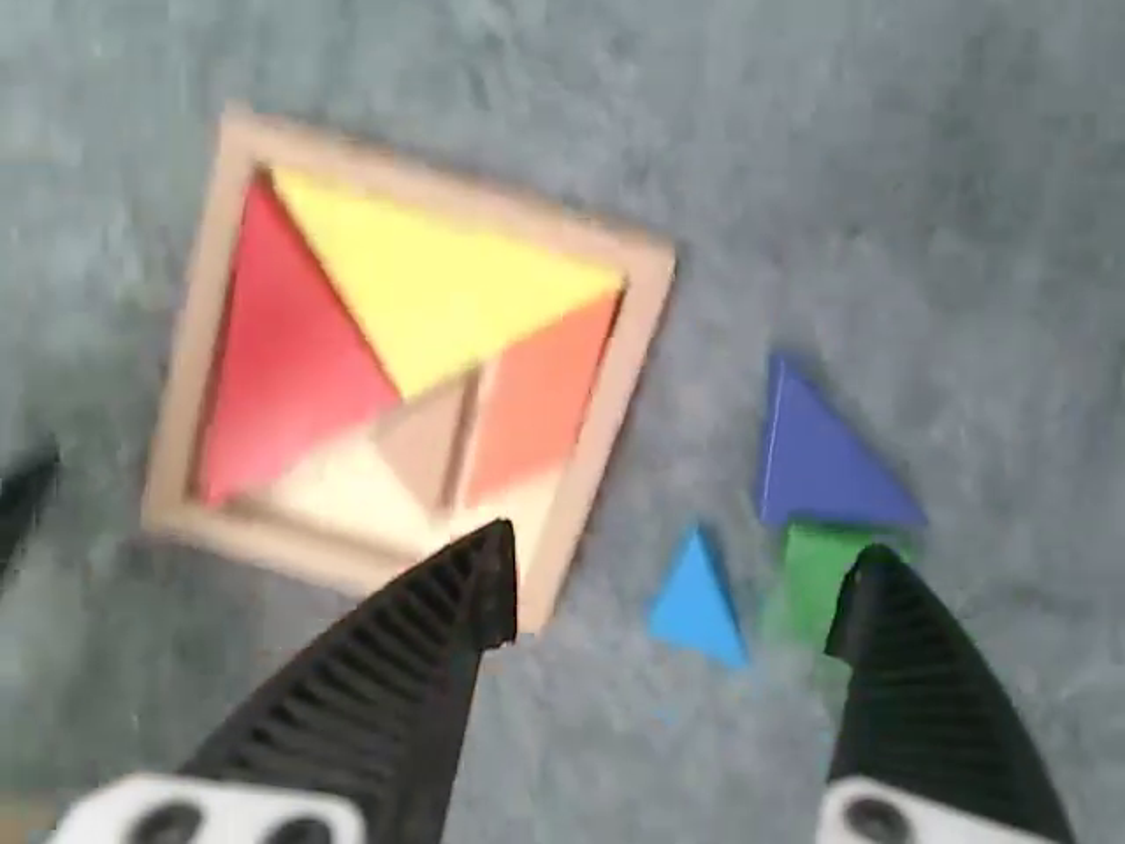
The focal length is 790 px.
1. With y pointing up, when moving the mouse from the dark blue triangle at (812, 459) to the light blue triangle at (702, 598), is the vertical offset negative or positive? Format: JSON
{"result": "negative"}
2. To tow the dark blue triangle at (812, 459) toward the nearer side edge of the picture, do you pull it right? Format: JSON
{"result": "yes"}
3. If you listed the objects in the order a Hebrew reader scans a line, which comes first, the red triangle at (290, 343) or the dark blue triangle at (812, 459)? Format: JSON
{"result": "the dark blue triangle"}
4. To slide the red triangle at (290, 343) toward the centre of the photo, which side of it should I push, left or right? Format: JSON
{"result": "left"}
